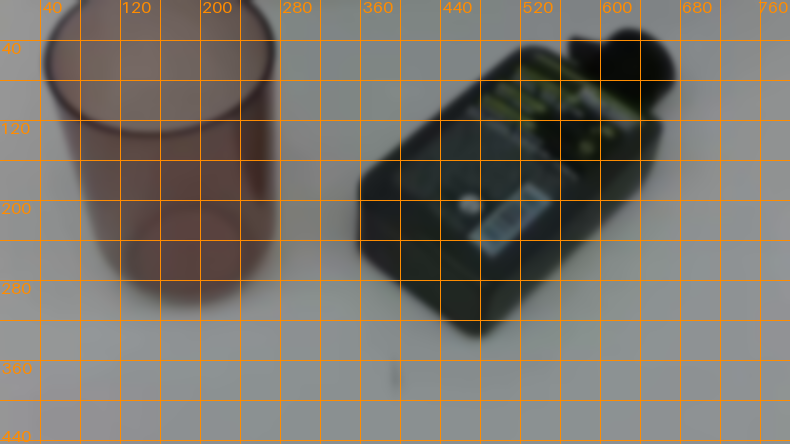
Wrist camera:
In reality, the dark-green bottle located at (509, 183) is 7.0 cm wide.
